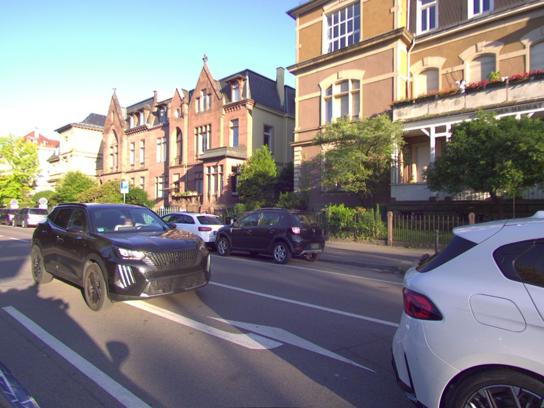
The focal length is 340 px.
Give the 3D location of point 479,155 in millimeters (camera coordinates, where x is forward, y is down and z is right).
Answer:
(11652, -1607, 7100)

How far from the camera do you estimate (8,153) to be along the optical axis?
59607mm

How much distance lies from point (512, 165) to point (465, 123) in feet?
10.3

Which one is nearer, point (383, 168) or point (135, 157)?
point (383, 168)

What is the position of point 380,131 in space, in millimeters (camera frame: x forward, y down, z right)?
(15270, -3170, 4881)

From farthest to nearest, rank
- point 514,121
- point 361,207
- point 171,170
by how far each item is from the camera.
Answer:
point 171,170, point 361,207, point 514,121

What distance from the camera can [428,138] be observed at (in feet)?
60.7

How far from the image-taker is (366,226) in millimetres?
14316

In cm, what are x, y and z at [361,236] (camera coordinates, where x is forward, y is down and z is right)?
(1450, 137, 384)

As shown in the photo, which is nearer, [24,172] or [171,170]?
[171,170]

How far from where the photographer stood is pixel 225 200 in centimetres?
2603

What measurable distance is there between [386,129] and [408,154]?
14.5 ft

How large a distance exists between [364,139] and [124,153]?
3405 centimetres

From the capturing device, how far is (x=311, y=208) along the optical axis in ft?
70.8

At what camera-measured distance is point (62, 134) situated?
53.4 metres

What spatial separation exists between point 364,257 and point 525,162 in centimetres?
570

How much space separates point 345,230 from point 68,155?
51.1 metres

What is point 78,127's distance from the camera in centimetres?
5055

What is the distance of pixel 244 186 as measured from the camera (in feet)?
77.0

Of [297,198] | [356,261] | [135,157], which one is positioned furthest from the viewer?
[135,157]

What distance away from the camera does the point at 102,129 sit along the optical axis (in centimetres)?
5373

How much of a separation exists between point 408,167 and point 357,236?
22.7 feet
